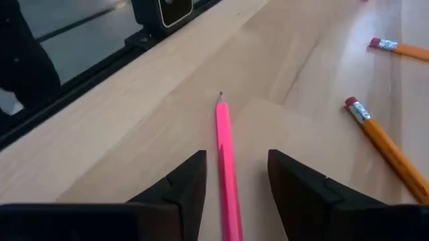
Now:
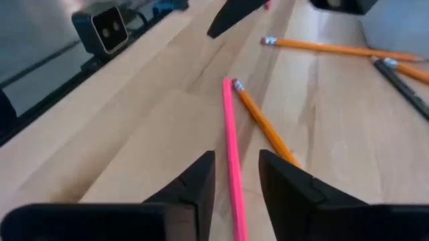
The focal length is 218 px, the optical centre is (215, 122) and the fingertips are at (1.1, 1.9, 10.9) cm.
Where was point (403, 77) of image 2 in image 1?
out of view
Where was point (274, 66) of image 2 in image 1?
[401, 86]
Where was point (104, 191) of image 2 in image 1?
out of view
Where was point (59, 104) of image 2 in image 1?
[98, 89]
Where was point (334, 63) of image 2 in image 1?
out of view
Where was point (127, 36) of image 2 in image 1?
[191, 7]
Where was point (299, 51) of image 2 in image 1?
[426, 65]
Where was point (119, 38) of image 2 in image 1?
[180, 8]
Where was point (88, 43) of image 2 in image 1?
[142, 10]
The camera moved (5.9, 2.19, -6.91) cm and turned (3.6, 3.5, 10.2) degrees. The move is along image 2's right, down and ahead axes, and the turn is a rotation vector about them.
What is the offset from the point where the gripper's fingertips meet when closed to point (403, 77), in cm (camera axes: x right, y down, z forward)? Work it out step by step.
Match in image 1: out of view, so can't triangulate
Estimated depth ≈ 23.0 cm
Right of the camera ≈ 20.2 cm
Down from the camera ≈ -4.7 cm
From the fingertips = (right, down, depth) - fingertips = (20.2, -4.7, 23.0) - (1.1, 1.9, 10.9) = (19.1, -6.6, 12.1) cm
Would closing now pinch that exact spot? no
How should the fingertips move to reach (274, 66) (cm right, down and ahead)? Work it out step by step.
Match in image 1: (401, 86)
Lens distortion: small
Without the rotation = (401, 86) rotated by (-3.6, -3.5, -10.2) degrees = (370, 72)
Shift in x = 370 - 274 = 96 px
Pixels from centre = 370 - 215 = 155 px
Depth = (focal length · move right - pixels from centre · move ahead) / shift = (218 · 5.9 - 155 · (-6.91)) / 96 = (1286.2 - (-1071.05)) / 96 = 2357.25 / 96 = 24.6 cm
Right of the camera = (x - centre x) · depth / focal length = (274 - 215) · 24.6 / 218 = 6.7 cm
Down from the camera = (y - centre y) · depth / focal length = (66 - 122) · 24.6 / 218 = -6.3 cm
From the fingertips = (right, down, depth) - fingertips = (6.7, -6.3, 24.6) - (1.1, 1.9, 10.9) = (5.6, -8.2, 13.7) cm
Would closing now pinch that exact spot? no
